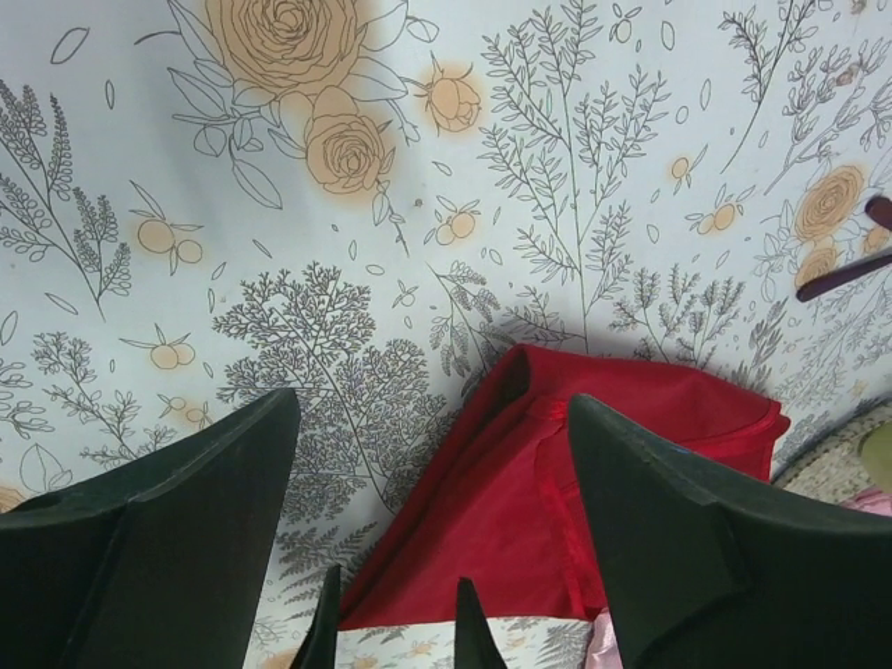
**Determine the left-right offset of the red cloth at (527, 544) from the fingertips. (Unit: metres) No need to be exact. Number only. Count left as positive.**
-0.06

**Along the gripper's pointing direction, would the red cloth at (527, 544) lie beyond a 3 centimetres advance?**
Yes

